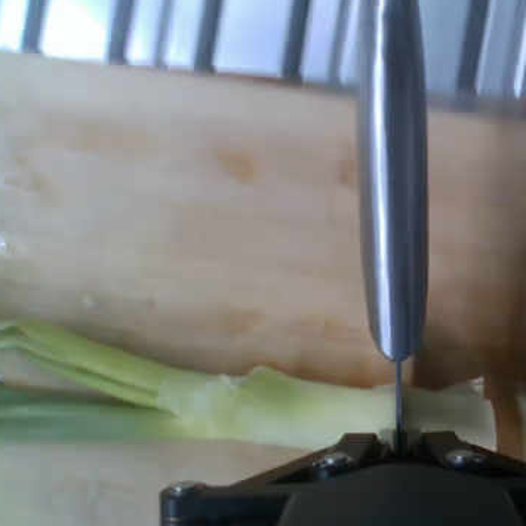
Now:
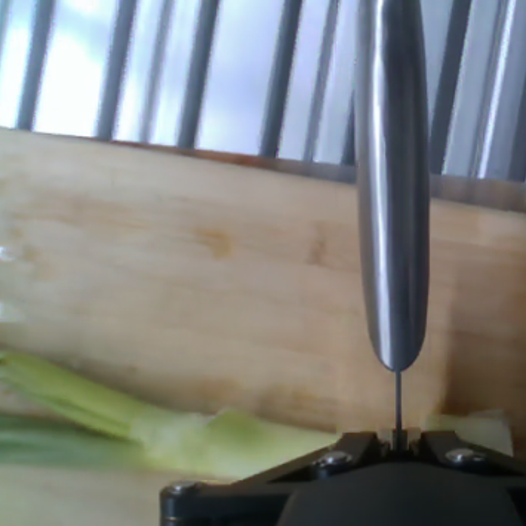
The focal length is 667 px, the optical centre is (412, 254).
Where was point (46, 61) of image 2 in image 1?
out of view
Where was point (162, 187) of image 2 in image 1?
[177, 107]
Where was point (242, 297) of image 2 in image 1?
[267, 223]
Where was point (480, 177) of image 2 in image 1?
[516, 90]
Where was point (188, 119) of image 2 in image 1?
[201, 38]
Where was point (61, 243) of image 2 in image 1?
[71, 170]
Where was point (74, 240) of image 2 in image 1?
[85, 167]
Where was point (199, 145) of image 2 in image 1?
[213, 66]
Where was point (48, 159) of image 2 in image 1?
[53, 80]
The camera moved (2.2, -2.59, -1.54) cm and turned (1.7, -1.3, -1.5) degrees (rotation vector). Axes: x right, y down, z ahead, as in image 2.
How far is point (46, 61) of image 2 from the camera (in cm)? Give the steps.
In image 1: out of view, so can't triangulate
Depth ≈ 32.9 cm
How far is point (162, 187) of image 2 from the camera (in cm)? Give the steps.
In image 1: (177, 107)
Lens distortion: small
With the camera's turn undone = (177, 107) rotated by (-1.7, 1.3, 1.5) degrees = (199, 123)
Disparity in y = 123 − 187 = -64 px
Pixels from centre = 123 − 254 = -131 px
Depth = (focal length × move down − pixels from centre × move ahead) / disparity = (667 × (-2.59) − (-131) × (-1.54)) / (-64) = (-1727.53 − 201.74) / (-64) = -1929.27 / (-64) = 30.1 cm
